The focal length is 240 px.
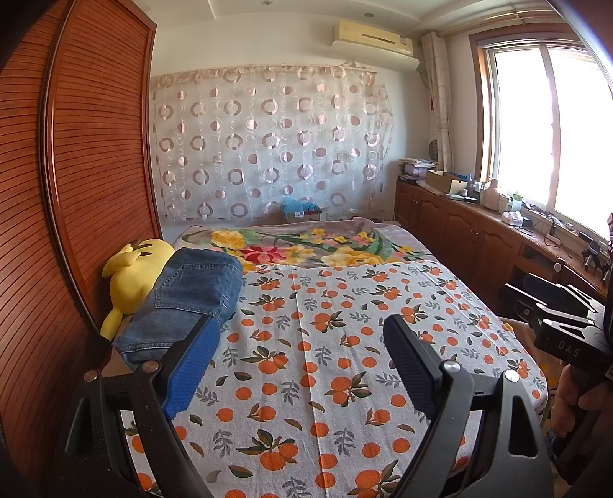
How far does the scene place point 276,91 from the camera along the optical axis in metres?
1.651

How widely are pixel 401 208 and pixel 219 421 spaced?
2303mm

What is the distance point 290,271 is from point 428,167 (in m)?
1.977

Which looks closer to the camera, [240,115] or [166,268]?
[166,268]

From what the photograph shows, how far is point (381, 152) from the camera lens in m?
2.000

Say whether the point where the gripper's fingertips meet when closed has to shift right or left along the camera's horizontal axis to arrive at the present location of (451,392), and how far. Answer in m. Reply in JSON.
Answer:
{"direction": "right", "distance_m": 0.050}

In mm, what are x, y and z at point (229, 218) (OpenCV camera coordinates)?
(-644, -353, 2073)

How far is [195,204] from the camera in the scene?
196.8cm

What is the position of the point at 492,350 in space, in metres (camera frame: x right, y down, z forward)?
(0.319, 0.156, 0.270)

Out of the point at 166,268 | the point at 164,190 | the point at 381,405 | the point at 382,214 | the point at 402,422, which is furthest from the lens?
the point at 382,214

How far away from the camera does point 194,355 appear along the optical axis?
8.9cm

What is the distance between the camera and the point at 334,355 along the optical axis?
310 millimetres

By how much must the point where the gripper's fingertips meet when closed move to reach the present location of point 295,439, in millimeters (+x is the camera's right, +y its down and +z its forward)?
(-4, 160, 66)

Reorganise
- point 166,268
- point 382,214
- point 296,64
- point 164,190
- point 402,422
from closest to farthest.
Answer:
point 402,422 → point 166,268 → point 296,64 → point 164,190 → point 382,214

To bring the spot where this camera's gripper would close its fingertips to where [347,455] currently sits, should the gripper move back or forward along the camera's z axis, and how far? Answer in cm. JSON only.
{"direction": "forward", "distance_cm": 4.5}

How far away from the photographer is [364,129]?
189.1 cm

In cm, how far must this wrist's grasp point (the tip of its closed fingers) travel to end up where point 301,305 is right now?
28.6

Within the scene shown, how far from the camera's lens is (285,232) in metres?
1.391

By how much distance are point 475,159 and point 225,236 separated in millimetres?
2043

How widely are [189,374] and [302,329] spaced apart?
0.288 meters

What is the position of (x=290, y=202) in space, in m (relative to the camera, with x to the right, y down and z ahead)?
(-0.087, -0.493, 2.087)

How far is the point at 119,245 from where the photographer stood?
0.762m

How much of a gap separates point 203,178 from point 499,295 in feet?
7.929

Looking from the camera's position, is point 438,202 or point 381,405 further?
point 438,202

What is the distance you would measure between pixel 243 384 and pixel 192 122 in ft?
6.888

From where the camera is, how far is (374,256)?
1161 millimetres

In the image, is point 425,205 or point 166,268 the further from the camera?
point 425,205
